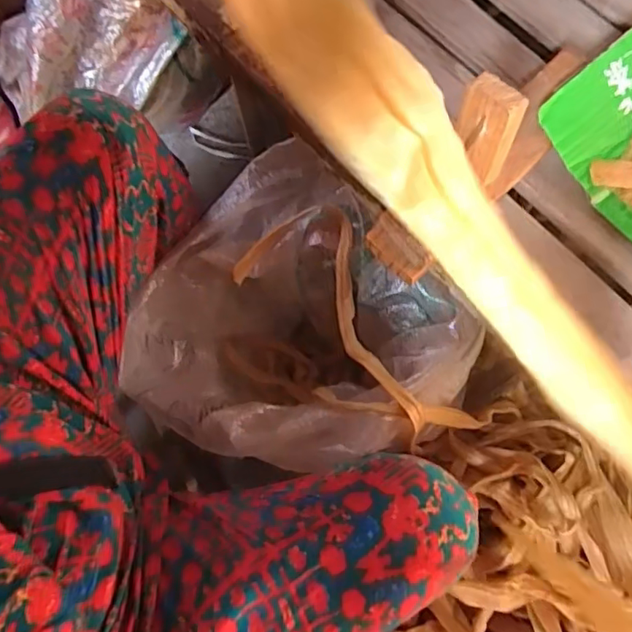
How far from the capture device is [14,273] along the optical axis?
1.463ft

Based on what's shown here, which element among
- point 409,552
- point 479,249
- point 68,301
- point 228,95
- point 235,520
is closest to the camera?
point 479,249

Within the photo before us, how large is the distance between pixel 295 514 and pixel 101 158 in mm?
328

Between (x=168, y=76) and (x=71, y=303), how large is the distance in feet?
1.413

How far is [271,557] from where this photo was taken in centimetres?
38.7

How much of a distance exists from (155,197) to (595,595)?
0.596 m

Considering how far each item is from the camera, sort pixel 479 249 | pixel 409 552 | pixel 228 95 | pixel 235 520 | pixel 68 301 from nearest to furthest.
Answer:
1. pixel 479 249
2. pixel 409 552
3. pixel 235 520
4. pixel 68 301
5. pixel 228 95

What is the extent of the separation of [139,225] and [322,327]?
27.7 centimetres

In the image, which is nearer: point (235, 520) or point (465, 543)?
point (465, 543)

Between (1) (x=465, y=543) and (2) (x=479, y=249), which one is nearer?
(2) (x=479, y=249)

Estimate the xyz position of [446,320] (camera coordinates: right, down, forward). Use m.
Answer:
(0.132, 0.005, 0.548)

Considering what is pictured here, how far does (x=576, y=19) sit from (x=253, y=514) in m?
0.575

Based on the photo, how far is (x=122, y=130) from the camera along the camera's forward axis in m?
0.464

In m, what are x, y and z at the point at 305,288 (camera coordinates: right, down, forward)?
(-0.013, -0.034, 0.671)

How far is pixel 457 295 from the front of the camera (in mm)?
527

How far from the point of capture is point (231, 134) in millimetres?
934

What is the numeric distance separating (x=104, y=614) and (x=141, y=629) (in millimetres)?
29

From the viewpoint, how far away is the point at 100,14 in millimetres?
681

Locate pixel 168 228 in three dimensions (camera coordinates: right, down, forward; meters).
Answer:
(-0.157, -0.094, 0.581)

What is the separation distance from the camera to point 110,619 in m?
0.376

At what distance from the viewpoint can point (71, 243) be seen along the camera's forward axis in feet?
1.499

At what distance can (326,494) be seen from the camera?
0.406m

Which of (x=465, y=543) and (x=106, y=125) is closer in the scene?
(x=465, y=543)
